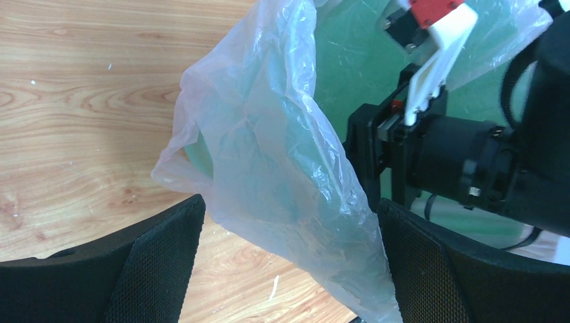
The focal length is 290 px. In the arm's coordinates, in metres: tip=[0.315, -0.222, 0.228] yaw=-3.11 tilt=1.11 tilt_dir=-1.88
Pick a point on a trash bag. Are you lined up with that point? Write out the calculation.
Trash bag: at (269, 155)
Spot straight below the gripper: (288, 200)
Offset right in the image ~ -0.012 m
Offset up in the image ~ 0.022 m
Image right, in the arm's axes = (cos(yaw), sin(yaw)) = (cos(-3.11), sin(-3.11)) = (-1.000, -0.032)
Image up, in the arm's axes = (-sin(yaw), cos(yaw)) = (0.032, -1.000)
Move = offset right * image right + offset up * image up = -0.012 * (-1.000, -0.032) + 0.022 * (0.032, -1.000) = (0.013, -0.022) m
Goal = tip + move = (0.315, -0.222) + (0.013, -0.022) = (0.328, -0.244) m
Distance to move = sqrt(0.013**2 + (-0.022)**2) = 0.026 m
Lined up (within 0.02 m)? 0.026 >= 0.02, so no
